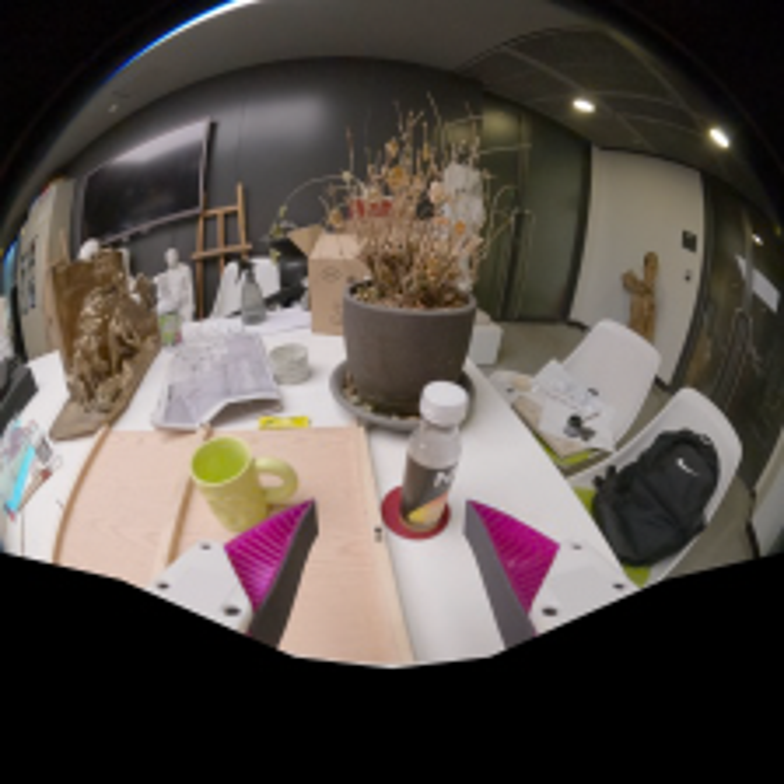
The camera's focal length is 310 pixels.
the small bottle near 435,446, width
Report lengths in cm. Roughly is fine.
4 centimeters
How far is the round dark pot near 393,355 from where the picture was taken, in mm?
449 millimeters
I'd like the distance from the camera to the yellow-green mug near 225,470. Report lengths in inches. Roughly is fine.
13 inches
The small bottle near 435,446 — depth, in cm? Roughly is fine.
28 centimeters
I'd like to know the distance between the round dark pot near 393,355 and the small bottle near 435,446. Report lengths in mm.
205 millimeters
